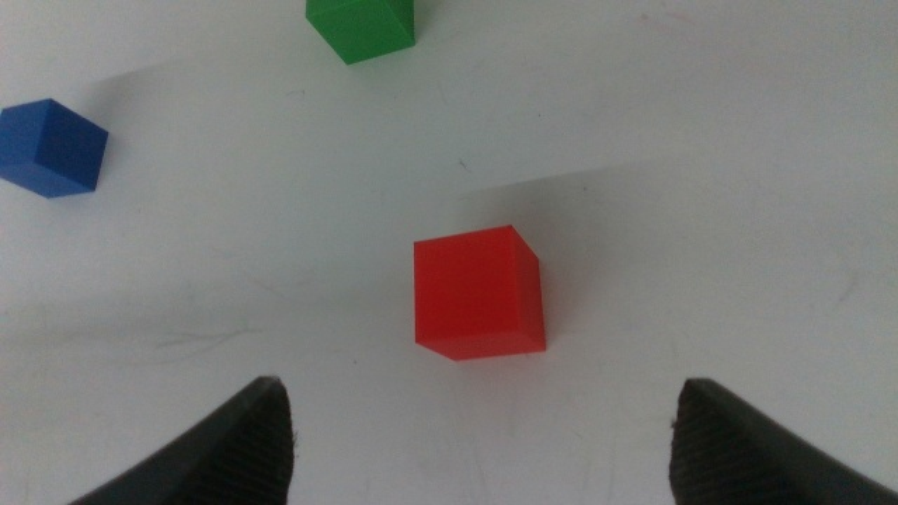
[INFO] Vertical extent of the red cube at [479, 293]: 0.062 meters
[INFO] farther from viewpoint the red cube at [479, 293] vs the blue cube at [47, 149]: the blue cube
